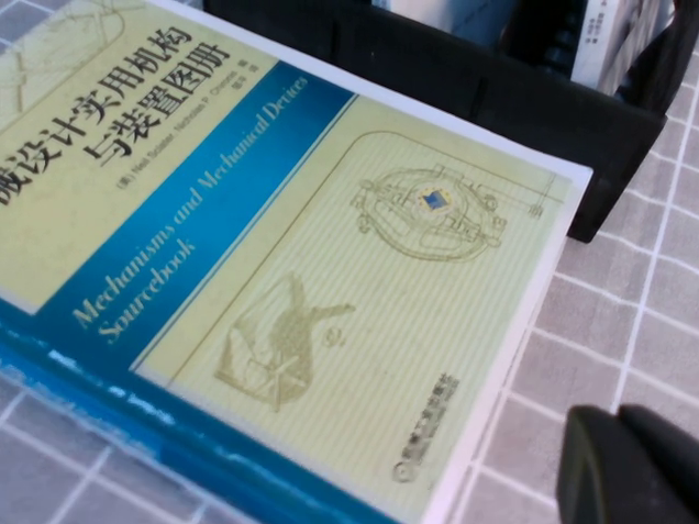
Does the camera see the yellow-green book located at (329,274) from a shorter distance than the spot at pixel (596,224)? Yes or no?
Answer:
Yes
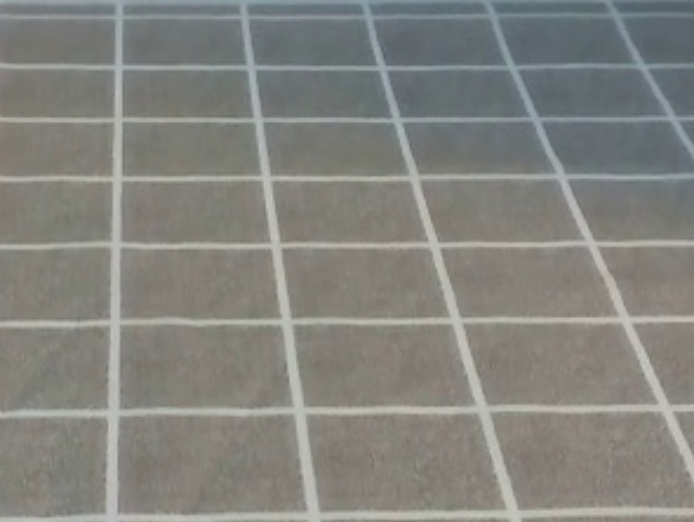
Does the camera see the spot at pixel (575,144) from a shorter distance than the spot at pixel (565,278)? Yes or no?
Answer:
No
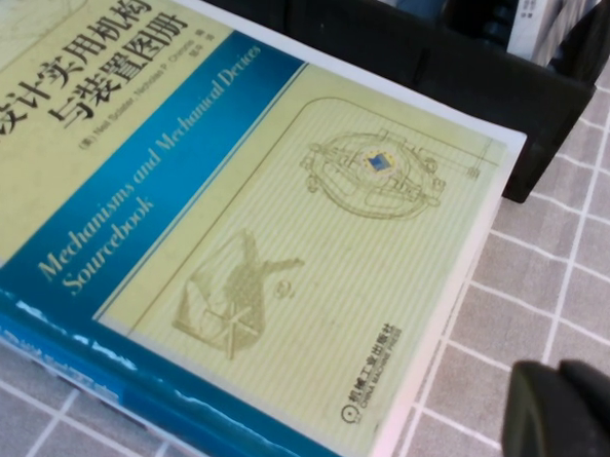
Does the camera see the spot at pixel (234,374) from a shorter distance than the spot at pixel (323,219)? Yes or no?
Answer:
Yes
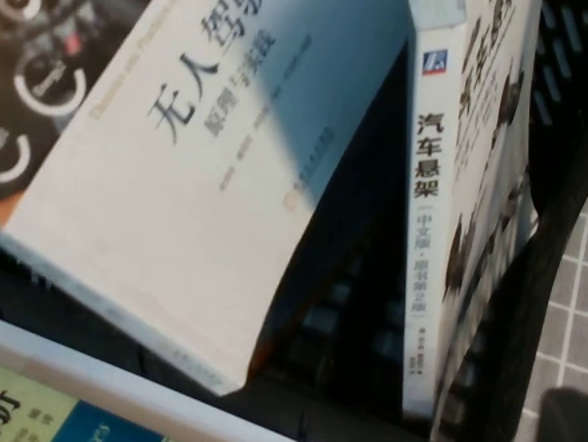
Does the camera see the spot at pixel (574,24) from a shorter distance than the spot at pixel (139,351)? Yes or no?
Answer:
No
